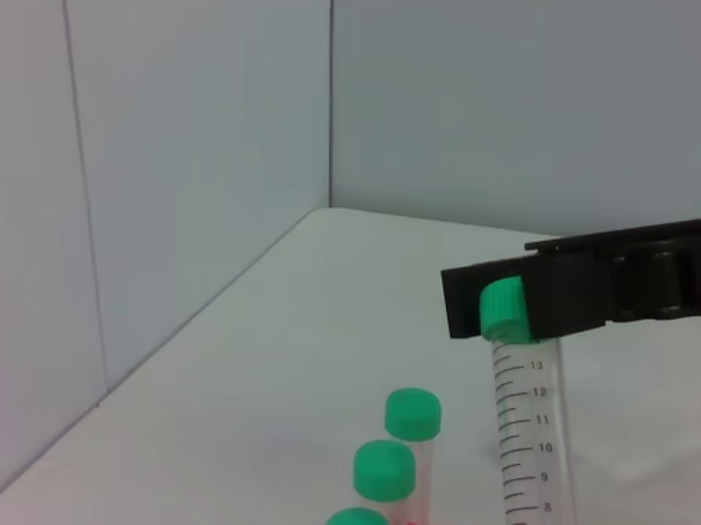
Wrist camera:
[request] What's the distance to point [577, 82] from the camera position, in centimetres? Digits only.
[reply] 70.9
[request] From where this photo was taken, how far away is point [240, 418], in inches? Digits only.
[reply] 19.3
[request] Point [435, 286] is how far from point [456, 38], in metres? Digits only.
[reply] 0.221
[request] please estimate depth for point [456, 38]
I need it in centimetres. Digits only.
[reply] 72.4
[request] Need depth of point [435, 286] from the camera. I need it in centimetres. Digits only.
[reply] 65.9
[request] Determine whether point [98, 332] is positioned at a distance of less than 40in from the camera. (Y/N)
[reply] Y
